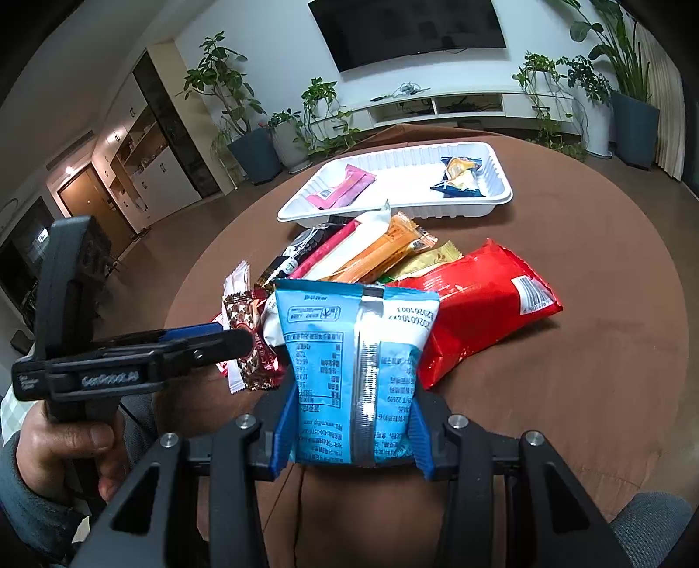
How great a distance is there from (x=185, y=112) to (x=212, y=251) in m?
2.88

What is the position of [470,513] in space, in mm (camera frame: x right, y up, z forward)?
(26, -46, 40)

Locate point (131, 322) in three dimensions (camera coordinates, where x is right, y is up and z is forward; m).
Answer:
(-1.739, -0.154, 1.601)

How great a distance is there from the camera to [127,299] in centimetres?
197.2

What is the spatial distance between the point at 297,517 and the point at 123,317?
257.7 cm

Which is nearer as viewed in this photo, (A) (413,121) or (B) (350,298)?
(B) (350,298)

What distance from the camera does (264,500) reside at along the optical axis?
12.4 centimetres

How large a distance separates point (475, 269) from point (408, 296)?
7.3cm

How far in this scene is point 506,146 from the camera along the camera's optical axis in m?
0.35

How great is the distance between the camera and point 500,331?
144mm

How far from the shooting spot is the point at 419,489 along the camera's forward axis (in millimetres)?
108

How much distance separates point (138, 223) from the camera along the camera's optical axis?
3472 millimetres

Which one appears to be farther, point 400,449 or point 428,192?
point 428,192

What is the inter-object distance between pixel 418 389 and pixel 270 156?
2552 mm

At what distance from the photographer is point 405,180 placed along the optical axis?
0.35 meters

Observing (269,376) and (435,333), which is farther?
(269,376)

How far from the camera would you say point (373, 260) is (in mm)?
191

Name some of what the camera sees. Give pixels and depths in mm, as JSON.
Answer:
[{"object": "red bag", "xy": [476, 306], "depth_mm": 137}, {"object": "blue snack bag", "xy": [354, 372], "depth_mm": 93}]
